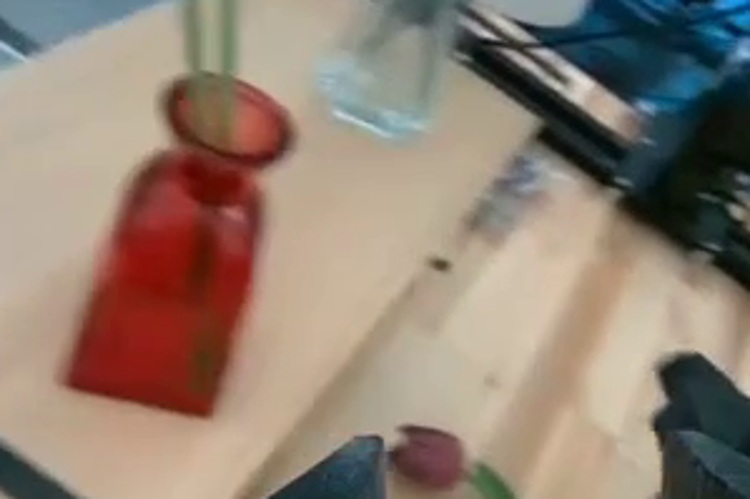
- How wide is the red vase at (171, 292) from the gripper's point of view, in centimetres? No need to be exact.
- Approximately 4 cm.
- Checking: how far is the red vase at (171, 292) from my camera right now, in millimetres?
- Approximately 253 mm.
